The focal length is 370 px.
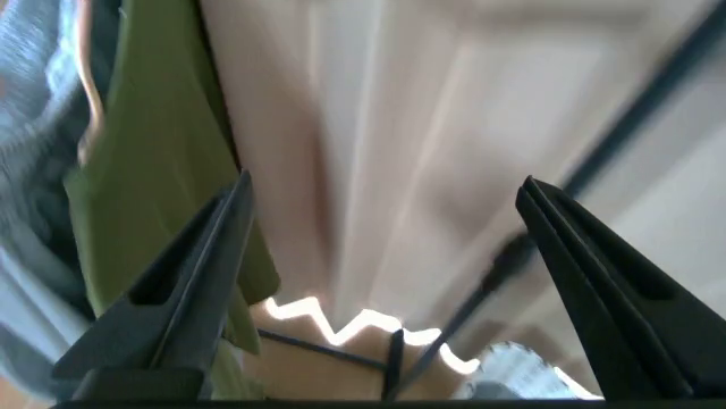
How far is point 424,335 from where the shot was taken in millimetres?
1125

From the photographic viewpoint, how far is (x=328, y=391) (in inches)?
39.72

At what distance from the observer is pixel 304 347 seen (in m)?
1.067

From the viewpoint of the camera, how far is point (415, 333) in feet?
3.697

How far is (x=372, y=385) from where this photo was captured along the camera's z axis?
103.4 cm

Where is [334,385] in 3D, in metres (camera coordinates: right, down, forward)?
(-0.078, 0.499, 1.020)

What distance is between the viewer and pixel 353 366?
41.47 inches

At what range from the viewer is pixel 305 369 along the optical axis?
103.3 centimetres

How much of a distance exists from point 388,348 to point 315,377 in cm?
22.7

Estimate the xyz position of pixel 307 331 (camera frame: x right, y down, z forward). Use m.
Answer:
(-0.160, 0.372, 1.094)

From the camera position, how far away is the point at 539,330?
778 millimetres

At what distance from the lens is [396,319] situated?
1161 millimetres

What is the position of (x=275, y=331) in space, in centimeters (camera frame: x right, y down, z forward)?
(-25.6, 36.8, 108.3)
